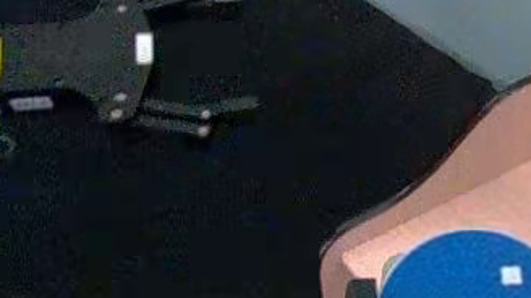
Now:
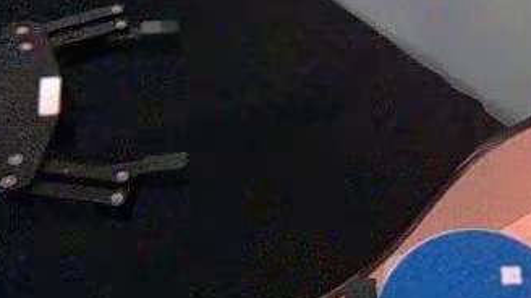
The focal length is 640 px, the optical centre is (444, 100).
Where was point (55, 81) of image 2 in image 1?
[148, 37]
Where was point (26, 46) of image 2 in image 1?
[121, 8]
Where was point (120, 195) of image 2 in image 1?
[205, 128]
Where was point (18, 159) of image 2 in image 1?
[122, 97]
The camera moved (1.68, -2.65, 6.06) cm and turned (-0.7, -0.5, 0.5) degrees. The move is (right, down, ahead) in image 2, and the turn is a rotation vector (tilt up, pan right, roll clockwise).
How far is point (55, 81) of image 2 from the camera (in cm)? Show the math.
Match in image 1: (148, 37)
Lens distortion: small
Corrected for the turn = (148, 37) rotated by (0.7, 0.5, -0.5) degrees = (154, 32)
Shift in x = 154 - 55 = 99 px
Pixels from centre = 154 - 444 = -290 px
Depth = (focal length * move right - pixels from centre * move ahead) / shift = (640 * 1.68 - (-290) * 6.06) / 99 = (1075.2 - (-1757.4)) / 99 = 2832.6 / 99 = 28.6 cm
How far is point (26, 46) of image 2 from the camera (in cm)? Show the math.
Match in image 1: (121, 8)
Lens distortion: small
Corrected for the turn = (121, 8) rotated by (0.7, 0.5, -0.5) degrees = (127, 3)
Shift in x = 127 - 26 = 101 px
Pixels from centre = 127 - 444 = -317 px
Depth = (focal length * move right - pixels from centre * move ahead) / shift = (640 * 1.68 - (-317) * 6.06) / 101 = (1075.2 - (-1921.02)) / 101 = 2996.22 / 101 = 29.7 cm
